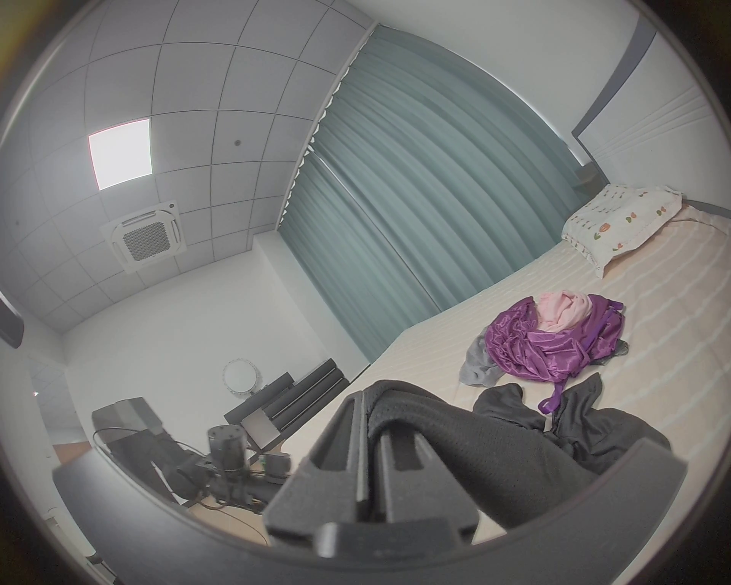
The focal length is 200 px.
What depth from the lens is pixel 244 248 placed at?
315.4cm

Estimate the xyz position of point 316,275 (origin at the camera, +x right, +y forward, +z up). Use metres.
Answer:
(-0.776, 3.090, 0.274)

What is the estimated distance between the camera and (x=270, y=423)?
7.303ft

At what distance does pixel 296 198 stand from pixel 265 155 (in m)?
0.844

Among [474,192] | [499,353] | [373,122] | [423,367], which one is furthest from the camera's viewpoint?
[373,122]

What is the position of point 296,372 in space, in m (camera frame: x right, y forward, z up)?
(-1.045, 2.783, -1.210)

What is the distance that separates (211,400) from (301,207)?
9.794 feet

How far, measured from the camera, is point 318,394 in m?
2.493

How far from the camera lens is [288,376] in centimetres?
240.8

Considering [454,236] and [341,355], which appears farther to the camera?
[341,355]

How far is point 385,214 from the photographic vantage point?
6.247 ft

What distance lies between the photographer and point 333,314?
3.180 m

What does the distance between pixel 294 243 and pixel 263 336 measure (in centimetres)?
157.5

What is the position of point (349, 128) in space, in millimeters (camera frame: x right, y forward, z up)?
(-160, 1705, 1734)

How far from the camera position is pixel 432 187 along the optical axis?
4.960 feet

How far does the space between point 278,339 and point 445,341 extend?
8.626ft

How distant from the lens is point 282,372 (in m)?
2.690

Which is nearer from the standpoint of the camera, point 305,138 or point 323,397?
point 305,138

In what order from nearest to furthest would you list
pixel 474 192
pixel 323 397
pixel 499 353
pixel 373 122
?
pixel 499 353
pixel 474 192
pixel 373 122
pixel 323 397

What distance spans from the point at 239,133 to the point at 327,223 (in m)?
1.473

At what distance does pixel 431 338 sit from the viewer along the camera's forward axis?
1.179 meters

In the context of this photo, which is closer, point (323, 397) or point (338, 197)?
point (338, 197)

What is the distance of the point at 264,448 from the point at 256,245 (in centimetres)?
312.6
